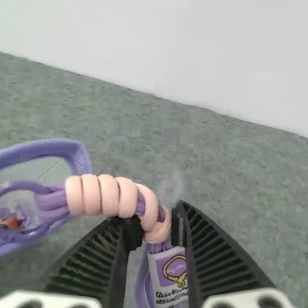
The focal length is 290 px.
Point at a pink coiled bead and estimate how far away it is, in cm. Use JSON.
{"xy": [110, 195], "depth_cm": 10.3}
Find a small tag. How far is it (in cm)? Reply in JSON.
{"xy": [169, 268], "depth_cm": 12.6}
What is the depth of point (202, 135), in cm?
46.9
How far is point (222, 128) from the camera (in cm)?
49.8
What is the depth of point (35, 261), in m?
0.27
